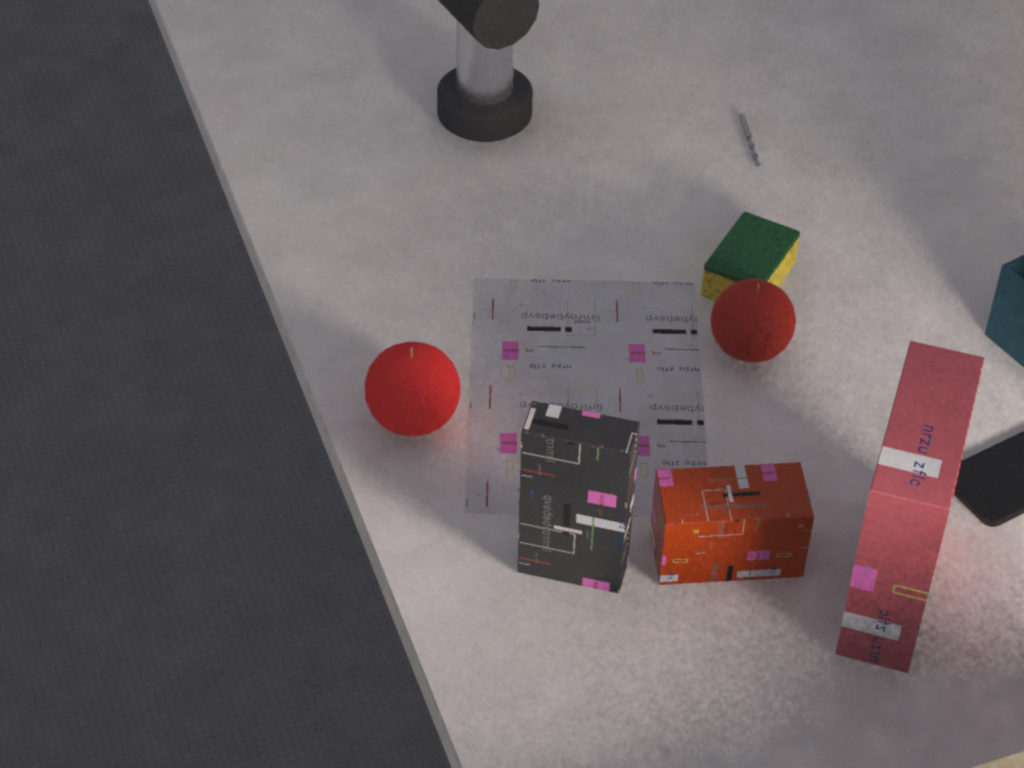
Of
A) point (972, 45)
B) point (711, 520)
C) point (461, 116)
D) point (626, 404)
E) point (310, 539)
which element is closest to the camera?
point (711, 520)

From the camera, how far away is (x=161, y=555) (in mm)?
2538

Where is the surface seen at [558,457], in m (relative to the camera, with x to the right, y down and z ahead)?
(0.036, 0.057, 1.566)

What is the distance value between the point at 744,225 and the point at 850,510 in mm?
333

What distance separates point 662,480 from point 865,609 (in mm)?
195

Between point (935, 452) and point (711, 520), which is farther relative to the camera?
point (711, 520)

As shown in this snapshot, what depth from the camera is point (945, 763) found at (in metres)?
1.551

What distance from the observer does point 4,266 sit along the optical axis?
2.913 metres

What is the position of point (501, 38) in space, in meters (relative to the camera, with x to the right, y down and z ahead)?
(-0.010, -0.340, 1.996)

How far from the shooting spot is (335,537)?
256.3 centimetres

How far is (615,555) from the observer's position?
64.17 inches

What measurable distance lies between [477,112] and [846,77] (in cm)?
41.0

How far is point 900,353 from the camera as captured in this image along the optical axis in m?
1.868

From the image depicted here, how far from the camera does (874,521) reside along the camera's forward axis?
1504 mm

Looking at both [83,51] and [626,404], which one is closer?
[626,404]

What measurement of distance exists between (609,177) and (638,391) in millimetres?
303

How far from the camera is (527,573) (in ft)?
5.493
